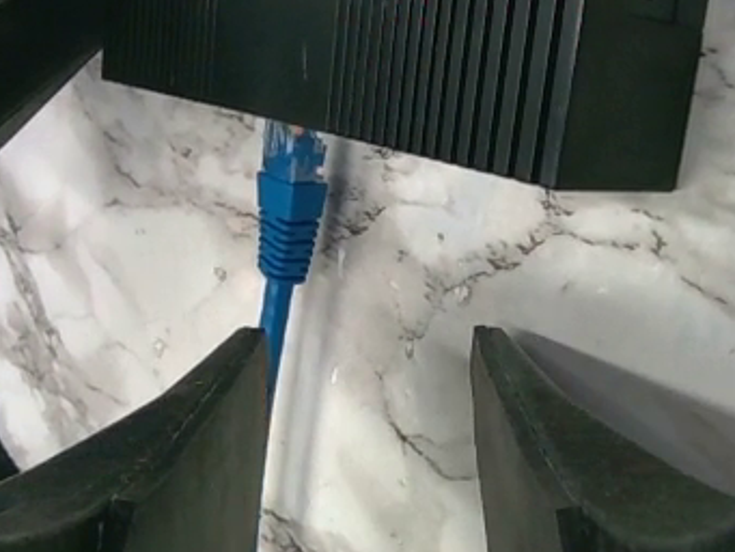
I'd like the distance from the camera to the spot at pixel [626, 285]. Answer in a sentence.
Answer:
The range from the camera to the spot at pixel [626, 285] is 13.0 cm.
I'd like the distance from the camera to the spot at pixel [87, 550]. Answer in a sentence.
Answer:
The range from the camera to the spot at pixel [87, 550] is 6.4 cm.
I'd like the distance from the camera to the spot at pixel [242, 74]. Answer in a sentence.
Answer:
The range from the camera to the spot at pixel [242, 74] is 16.0 cm.
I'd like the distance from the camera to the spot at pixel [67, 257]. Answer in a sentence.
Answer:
The range from the camera to the spot at pixel [67, 257] is 30.5 cm.
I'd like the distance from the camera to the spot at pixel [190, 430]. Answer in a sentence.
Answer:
The range from the camera to the spot at pixel [190, 430] is 9.9 cm.
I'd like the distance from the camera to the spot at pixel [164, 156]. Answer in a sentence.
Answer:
The range from the camera to the spot at pixel [164, 156] is 24.2 cm.
